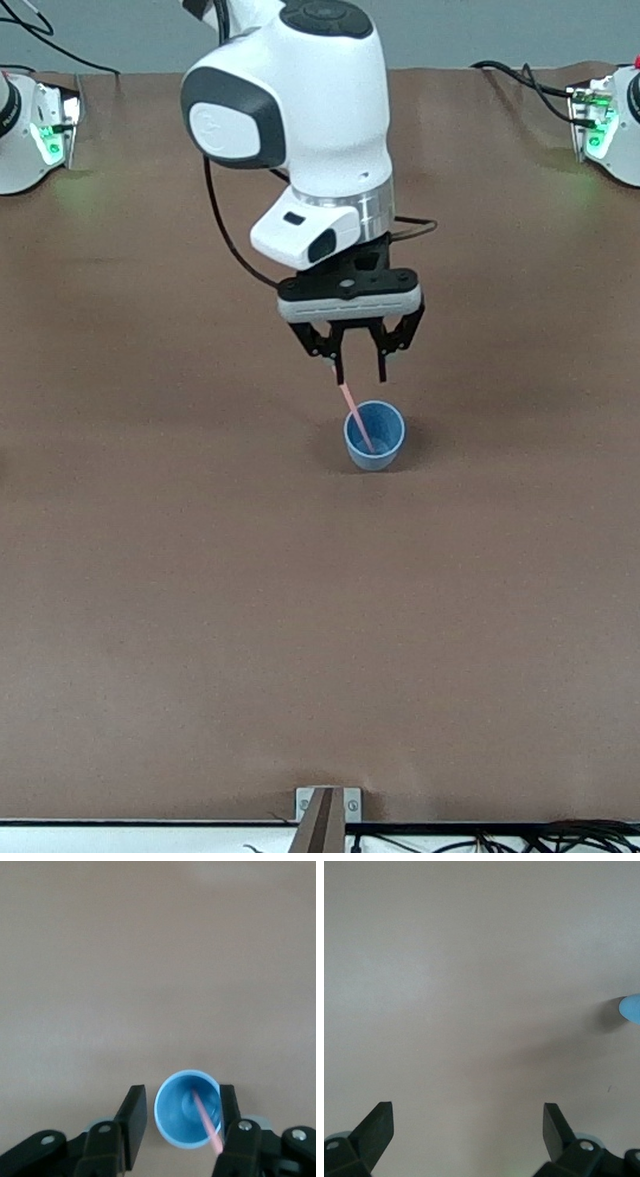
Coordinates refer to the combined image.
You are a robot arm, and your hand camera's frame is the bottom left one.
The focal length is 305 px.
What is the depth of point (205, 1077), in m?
0.343
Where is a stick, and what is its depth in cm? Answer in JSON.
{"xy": [205, 1117], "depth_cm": 36.9}
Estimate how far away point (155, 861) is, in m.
0.566
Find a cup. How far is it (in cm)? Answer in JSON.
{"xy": [176, 1114], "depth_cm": 38.3}
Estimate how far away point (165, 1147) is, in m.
0.410
